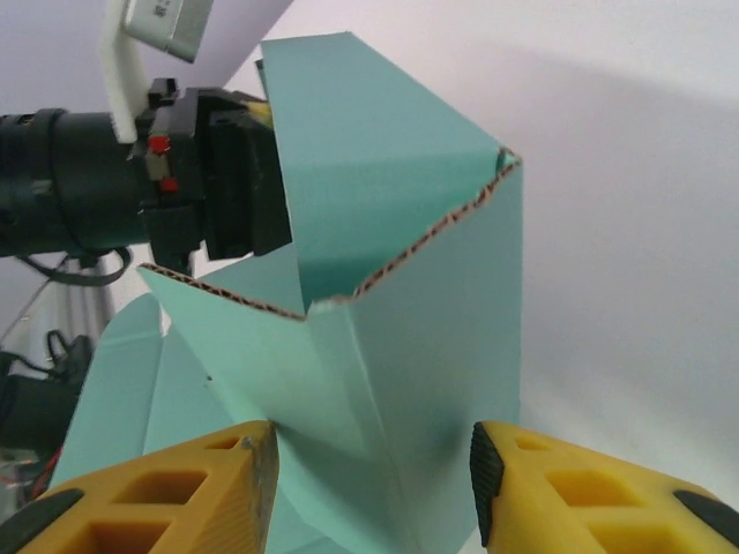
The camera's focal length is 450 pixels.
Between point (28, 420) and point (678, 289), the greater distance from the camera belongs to point (28, 420).
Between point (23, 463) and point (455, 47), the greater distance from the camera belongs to point (23, 463).
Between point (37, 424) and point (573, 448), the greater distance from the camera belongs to point (37, 424).
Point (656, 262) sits 20.4 cm from the camera.
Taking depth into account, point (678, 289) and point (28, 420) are 49.4 cm apart.
